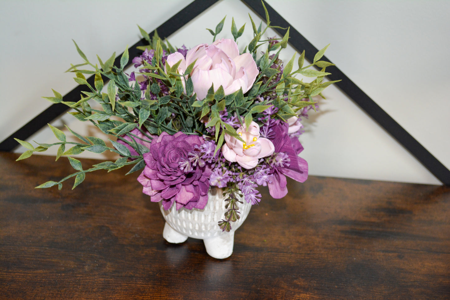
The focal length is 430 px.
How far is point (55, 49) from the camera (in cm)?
70.7
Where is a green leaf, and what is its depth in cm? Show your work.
Pixel: (112, 93)
Opposite edges: (111, 79), (113, 111)
Size in the image = √((113 − 111)² + (111 − 79)²) = 32 px
Physical size ≈ 3.2 cm
Depth = focal length × physical size / size in the image = 430 × 3.2 / 32 = 43.0 cm
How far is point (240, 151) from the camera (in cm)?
44.4
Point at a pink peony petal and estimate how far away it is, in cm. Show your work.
Pixel: (248, 67)
Opposite edges: (241, 54), (253, 83)
Size in the image = √((253 − 241)² + (83 − 54)²) = 31 px
Physical size ≈ 3.4 cm
Depth = focal length × physical size / size in the image = 430 × 3.4 / 31 = 47.2 cm
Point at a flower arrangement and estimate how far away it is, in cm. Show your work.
Pixel: (197, 117)
Opposite edges: (17, 140), (316, 106)
Size in the image = √((316 − 17)² + (140 − 106)²) = 301 px
Physical size ≈ 33.4 cm
Depth = focal length × physical size / size in the image = 430 × 33.4 / 301 = 47.7 cm
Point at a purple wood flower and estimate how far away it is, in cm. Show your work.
Pixel: (294, 160)
Opposite edges: (283, 196), (286, 122)
Size in the image = √((286 − 283)² + (196 − 122)²) = 74 px
Physical size ≈ 8.5 cm
Depth = focal length × physical size / size in the image = 430 × 8.5 / 74 = 49.4 cm
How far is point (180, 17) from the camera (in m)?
0.66
